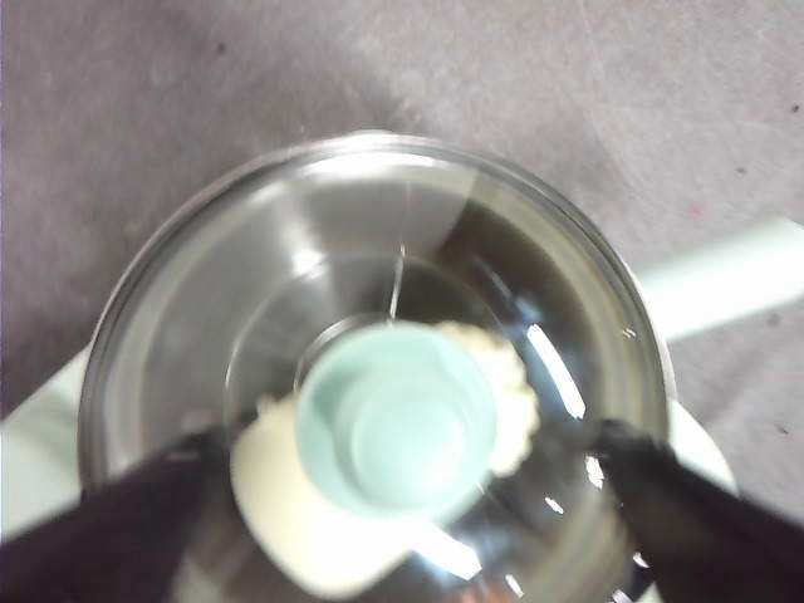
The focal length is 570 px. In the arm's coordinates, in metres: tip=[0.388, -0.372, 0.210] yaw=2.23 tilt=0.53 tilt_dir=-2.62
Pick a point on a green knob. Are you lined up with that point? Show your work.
Green knob: at (396, 434)
Going straight down, the gripper lands at: (416, 439)
Gap right in the image ~ -0.005 m
Gap up in the image ~ 0.001 m
Image right, in the arm's axes = (cos(yaw), sin(yaw)) = (cos(2.23), sin(2.23)) = (-0.612, 0.790)
Image up, in the arm's axes = (-sin(yaw), cos(yaw)) = (-0.790, -0.612)
Move = gap right * image right + gap up * image up = -0.005 * (-0.612, 0.790) + 0.001 * (-0.790, -0.612) = (0.002, -0.005) m
Goal = tip + move = (0.388, -0.372) + (0.002, -0.005) = (0.390, -0.377) m
Distance to move = sqrt(0.002**2 + (-0.005)**2) = 0.005 m
Lined up (within 0.02 m)? 0.005 < 0.02, so yes
